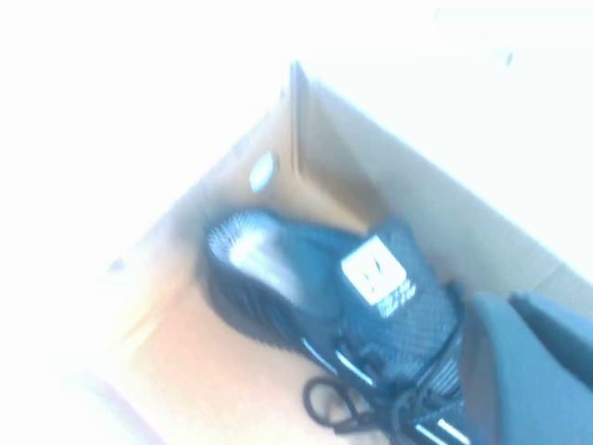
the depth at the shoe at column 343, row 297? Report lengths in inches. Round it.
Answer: Maybe 12 in.
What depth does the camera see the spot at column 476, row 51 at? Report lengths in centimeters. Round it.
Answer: I'd say 44 cm.
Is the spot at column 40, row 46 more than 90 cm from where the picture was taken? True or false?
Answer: false
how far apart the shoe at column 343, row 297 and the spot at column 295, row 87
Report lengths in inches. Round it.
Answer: About 5 in.
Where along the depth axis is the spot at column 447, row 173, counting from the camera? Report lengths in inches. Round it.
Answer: Approximately 12 in.
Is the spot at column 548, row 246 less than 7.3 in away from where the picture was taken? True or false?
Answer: false
